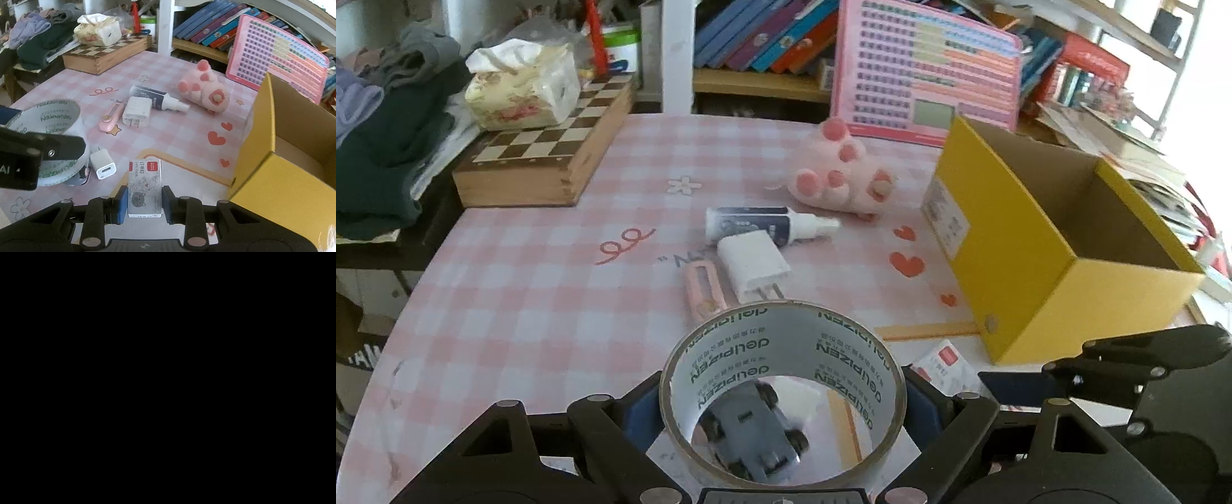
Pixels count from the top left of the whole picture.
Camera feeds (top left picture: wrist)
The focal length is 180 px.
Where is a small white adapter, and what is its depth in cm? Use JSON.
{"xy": [103, 168], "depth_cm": 22.5}
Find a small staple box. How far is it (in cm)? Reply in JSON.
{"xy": [145, 187], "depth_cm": 14.7}
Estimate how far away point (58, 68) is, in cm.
45.7
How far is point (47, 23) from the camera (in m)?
0.465
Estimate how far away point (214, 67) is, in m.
0.509
